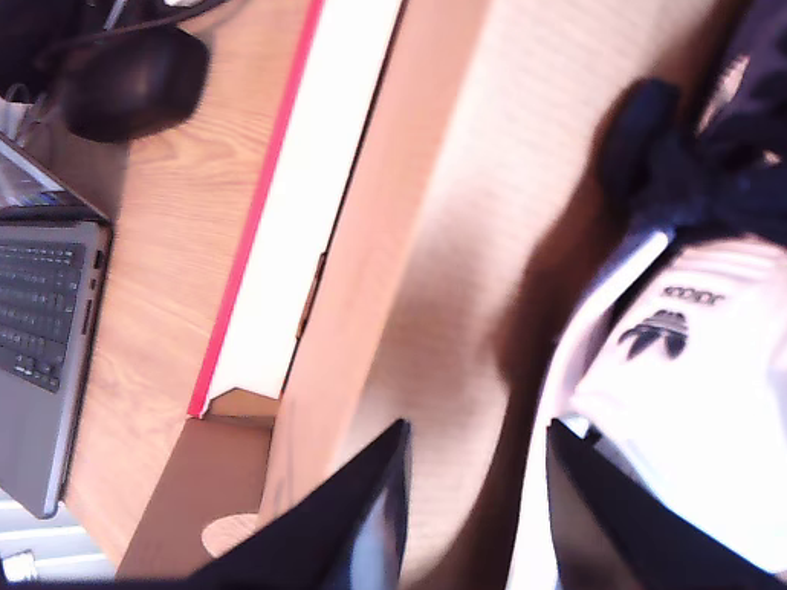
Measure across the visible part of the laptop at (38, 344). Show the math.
Actual size ≈ 26.6 cm
Opposite edges: (38, 164), (38, 515)
Size in the image = 515 − 164 = 351 px
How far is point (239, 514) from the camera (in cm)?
26.1
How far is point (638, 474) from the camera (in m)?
0.128
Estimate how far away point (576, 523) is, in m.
0.105
